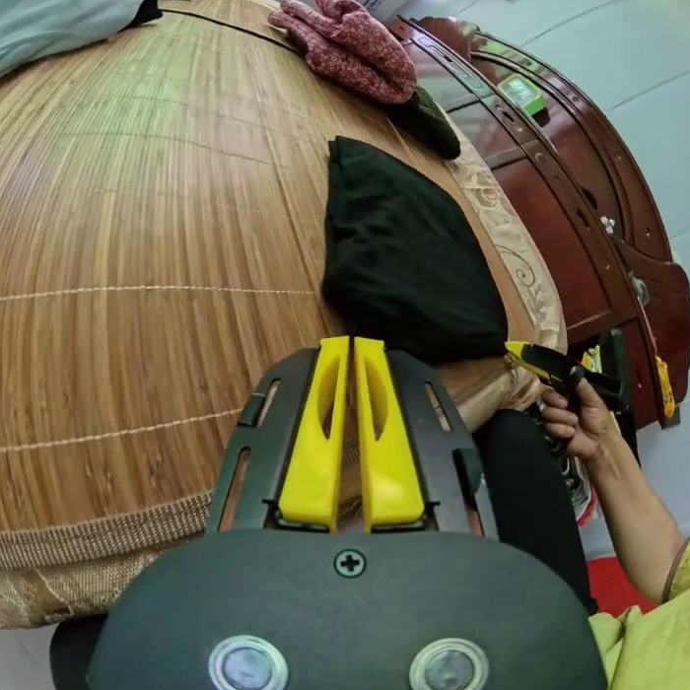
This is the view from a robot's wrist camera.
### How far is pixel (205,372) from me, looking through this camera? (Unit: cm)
14.3

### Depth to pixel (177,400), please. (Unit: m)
0.127

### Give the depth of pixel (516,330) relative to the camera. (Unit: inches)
21.9

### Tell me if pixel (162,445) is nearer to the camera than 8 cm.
No

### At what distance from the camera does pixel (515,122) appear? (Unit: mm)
812

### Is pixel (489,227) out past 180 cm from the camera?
No

